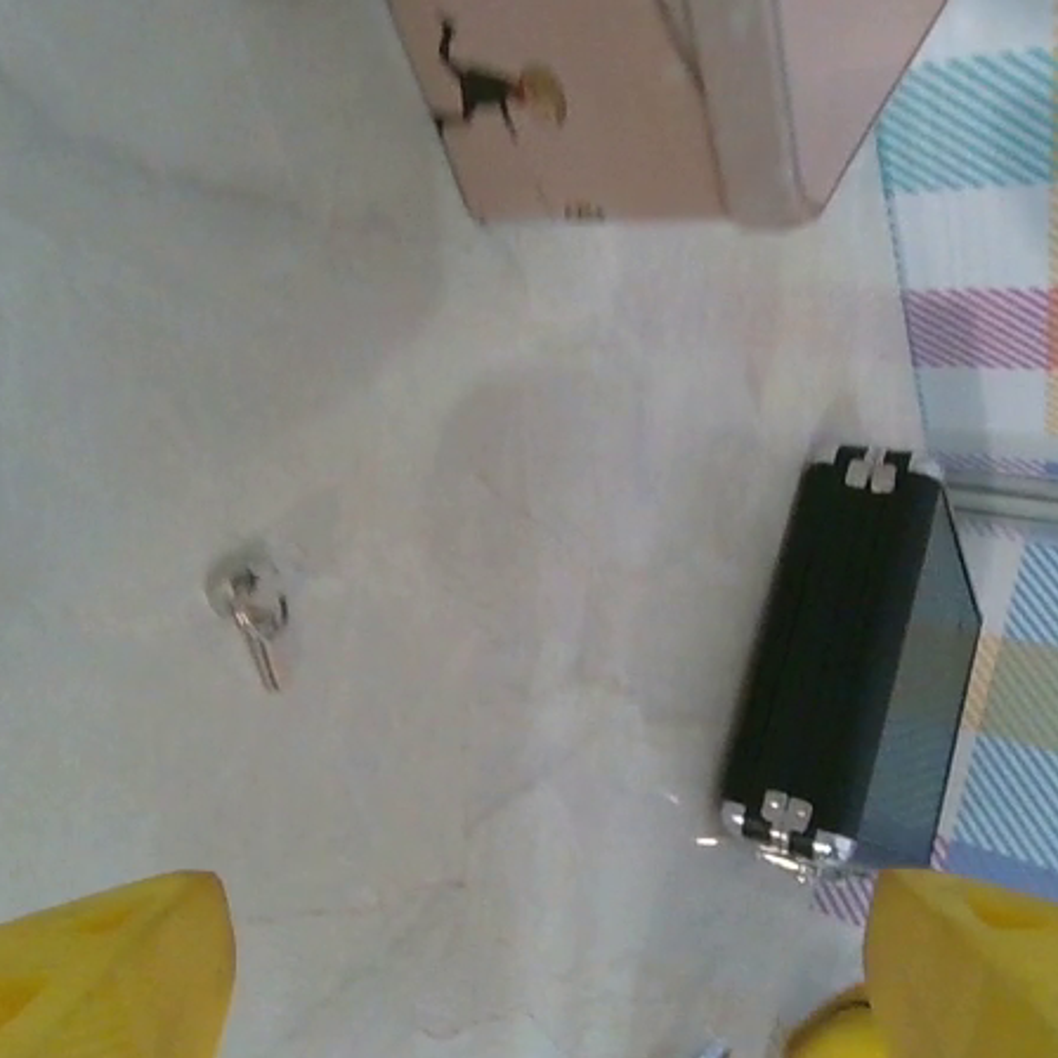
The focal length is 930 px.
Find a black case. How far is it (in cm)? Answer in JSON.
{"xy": [844, 738], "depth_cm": 42.7}
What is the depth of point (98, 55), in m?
0.149
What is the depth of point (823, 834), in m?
0.420
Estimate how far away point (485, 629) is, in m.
0.270
